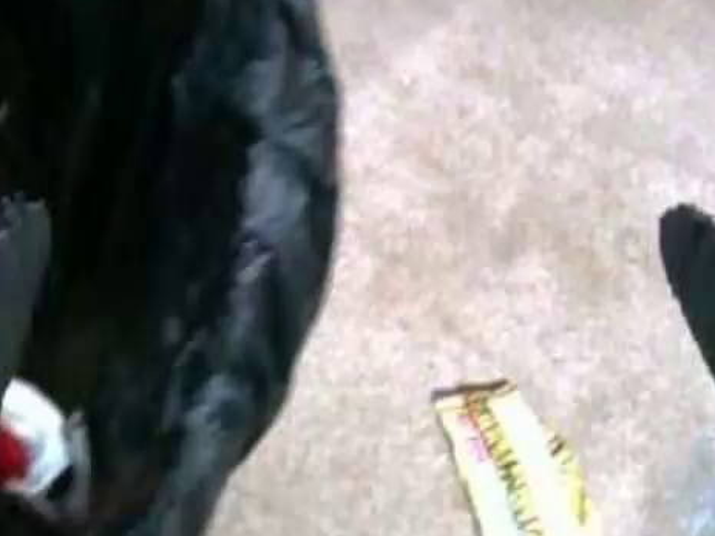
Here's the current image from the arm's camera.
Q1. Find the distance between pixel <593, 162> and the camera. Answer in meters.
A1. 0.692

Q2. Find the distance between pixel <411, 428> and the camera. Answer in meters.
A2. 0.463

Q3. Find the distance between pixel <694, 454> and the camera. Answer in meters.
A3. 0.492

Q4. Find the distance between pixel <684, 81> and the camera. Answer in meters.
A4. 0.827

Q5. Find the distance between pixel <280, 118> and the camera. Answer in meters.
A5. 0.175

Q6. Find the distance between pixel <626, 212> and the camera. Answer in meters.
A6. 0.651

